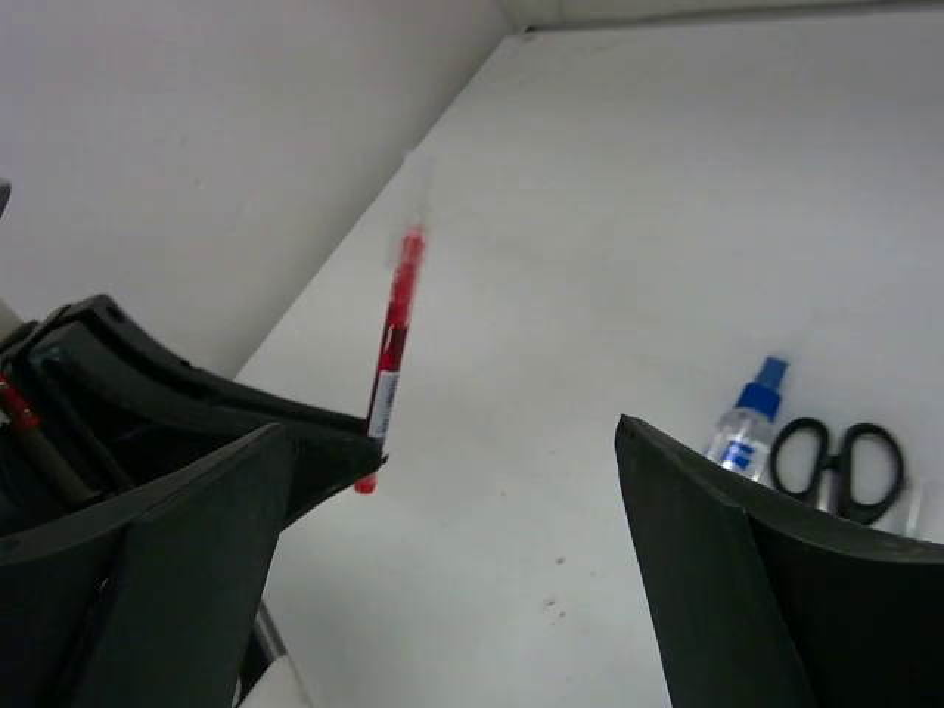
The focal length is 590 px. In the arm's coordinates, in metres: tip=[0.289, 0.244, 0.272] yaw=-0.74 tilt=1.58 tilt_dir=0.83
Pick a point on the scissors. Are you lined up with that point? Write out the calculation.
Scissors: pixel (831, 494)
Where the gripper would land, going straight down: (717, 644)
Error right in the image: about 0.079 m
Error up in the image: about 0.060 m
Image right, in the arm's axes = (cos(yaw), sin(yaw)) = (cos(-0.74), sin(-0.74)) = (0.738, -0.674)
Image up, in the arm's axes = (-sin(yaw), cos(yaw)) = (0.674, 0.738)
Move = error right * image right + error up * image up = 0.079 * (0.738, -0.674) + 0.060 * (0.674, 0.738) = (0.099, -0.009) m
Goal = tip + move = (0.289, 0.244) + (0.099, -0.009) = (0.388, 0.235) m
Distance to move = sqrt(0.099^2 + (-0.009)^2) = 0.099 m
Lined up (within 0.02 m)? 0.099 >= 0.02, so no
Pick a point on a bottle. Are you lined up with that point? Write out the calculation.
Bottle: pixel (739, 449)
Where the gripper would land, going straight down: (717, 644)
Error right in the image: about 0.044 m
Error up in the image: about 0.089 m
Image right, in the arm's axes = (cos(yaw), sin(yaw)) = (cos(-0.74), sin(-0.74)) = (0.738, -0.674)
Image up, in the arm's axes = (-sin(yaw), cos(yaw)) = (0.674, 0.738)
Move = error right * image right + error up * image up = 0.044 * (0.738, -0.674) + 0.089 * (0.674, 0.738) = (0.092, 0.036) m
Goal = tip + move = (0.289, 0.244) + (0.092, 0.036) = (0.381, 0.280) m
Distance to move = sqrt(0.092^2 + 0.036^2) = 0.099 m
Lined up (within 0.02 m)? 0.099 >= 0.02, so no
